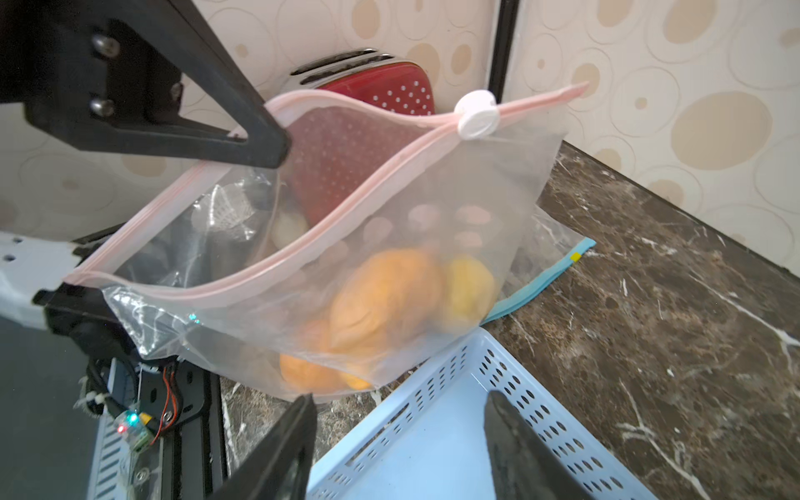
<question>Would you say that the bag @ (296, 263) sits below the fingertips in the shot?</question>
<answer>No.</answer>
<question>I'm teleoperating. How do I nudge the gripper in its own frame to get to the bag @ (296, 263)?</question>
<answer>48 mm to the left, 25 mm up and 48 mm forward to get there.</answer>
